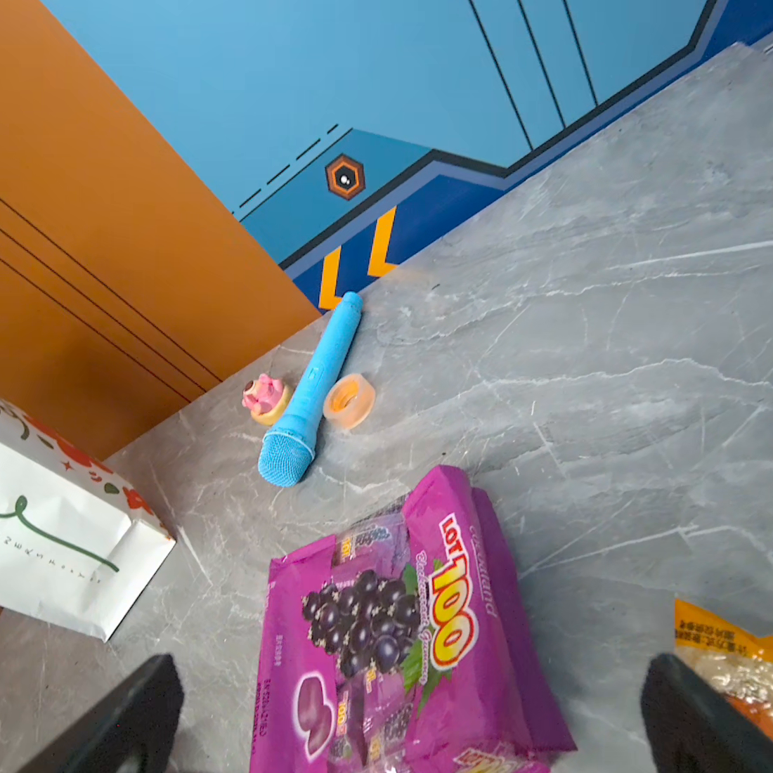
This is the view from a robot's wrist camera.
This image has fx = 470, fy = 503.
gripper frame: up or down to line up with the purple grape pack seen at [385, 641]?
Down
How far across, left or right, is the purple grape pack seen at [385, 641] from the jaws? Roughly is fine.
Left 1 cm
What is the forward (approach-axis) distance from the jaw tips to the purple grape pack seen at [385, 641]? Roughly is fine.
Roughly 10 cm
